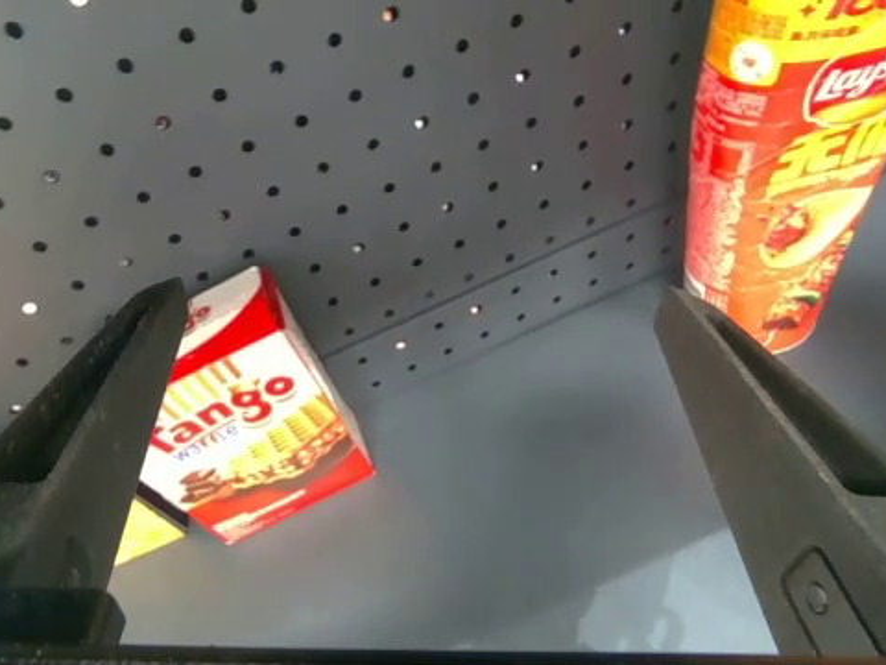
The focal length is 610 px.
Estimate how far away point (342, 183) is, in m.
0.281
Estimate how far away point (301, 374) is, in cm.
28.5
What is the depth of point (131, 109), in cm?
23.3
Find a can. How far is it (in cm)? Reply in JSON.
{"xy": [813, 61], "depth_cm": 21.1}
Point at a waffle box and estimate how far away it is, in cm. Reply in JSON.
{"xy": [255, 451], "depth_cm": 31.3}
